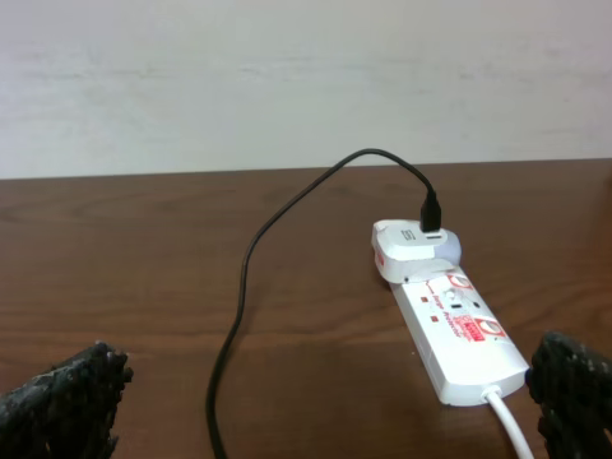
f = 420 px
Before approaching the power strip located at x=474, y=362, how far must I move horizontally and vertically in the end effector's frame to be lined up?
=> 10.8 centimetres right and 12.7 centimetres down
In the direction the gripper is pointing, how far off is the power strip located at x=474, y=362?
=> 14.4 centimetres
